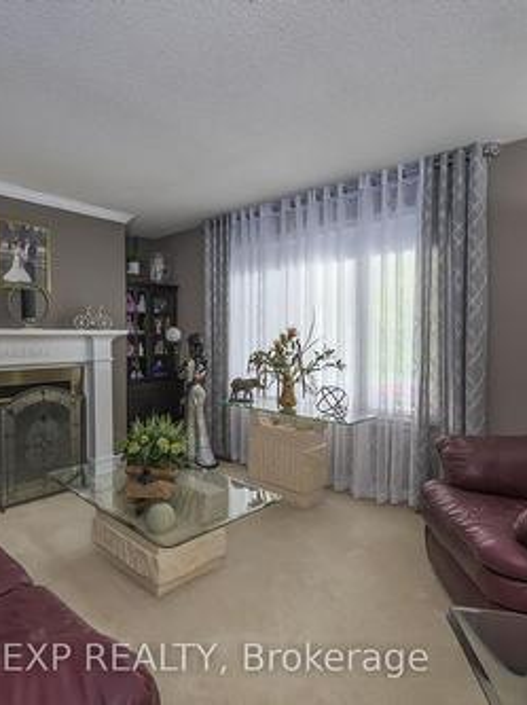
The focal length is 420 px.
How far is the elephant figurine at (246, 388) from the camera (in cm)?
344.1
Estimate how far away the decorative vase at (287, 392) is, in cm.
316.8
